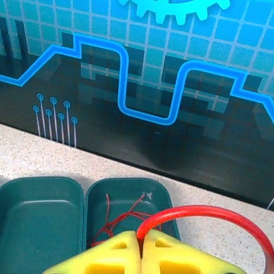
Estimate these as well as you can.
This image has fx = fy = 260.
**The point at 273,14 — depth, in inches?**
15.6 in

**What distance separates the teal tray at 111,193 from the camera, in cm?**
55.1 cm

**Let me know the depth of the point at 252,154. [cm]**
53.9 cm

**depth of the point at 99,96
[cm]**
58.4 cm

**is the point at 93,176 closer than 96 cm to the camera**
Yes

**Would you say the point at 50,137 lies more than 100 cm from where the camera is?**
No

